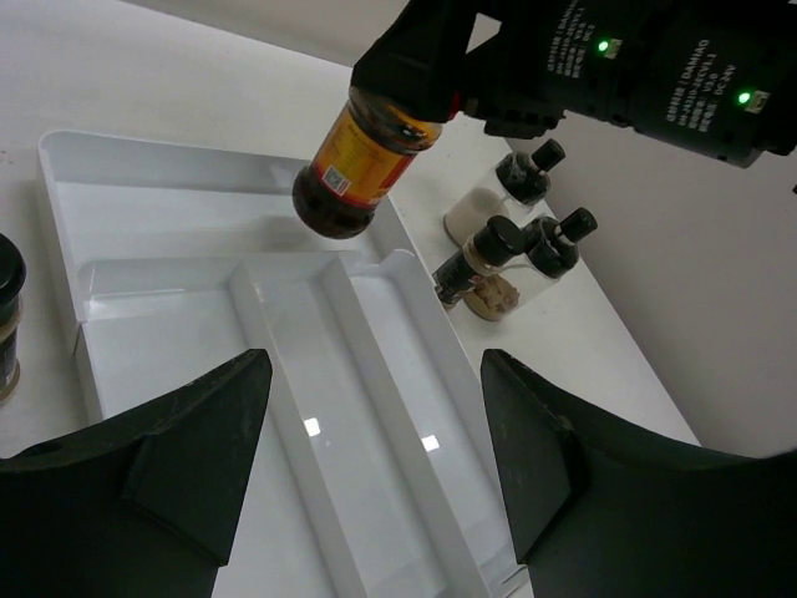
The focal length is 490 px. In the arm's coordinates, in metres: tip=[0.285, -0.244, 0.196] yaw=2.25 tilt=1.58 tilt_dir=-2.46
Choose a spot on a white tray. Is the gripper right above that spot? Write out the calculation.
White tray: pixel (187, 264)
Going straight down, the gripper lands at: (203, 512)
Gap right in the picture ~ -0.052 m
Gap up in the picture ~ 0.135 m
Picture right, in the arm's axes = (cos(yaw), sin(yaw)) = (cos(2.25), sin(2.25)) = (-0.628, 0.778)
Picture up, in the arm's axes = (-sin(yaw), cos(yaw)) = (-0.778, -0.628)
Move = gap right * picture right + gap up * picture up = -0.052 * (-0.628, 0.778) + 0.135 * (-0.778, -0.628) = (-0.072, -0.125) m
New position = tip + move = (0.285, -0.244) + (-0.072, -0.125) = (0.213, -0.369) m
Length of the move = sqrt((-0.072)**2 + (-0.125)**2) = 0.144 m
Lined up (within 0.02 m)? 0.144 >= 0.02, so no
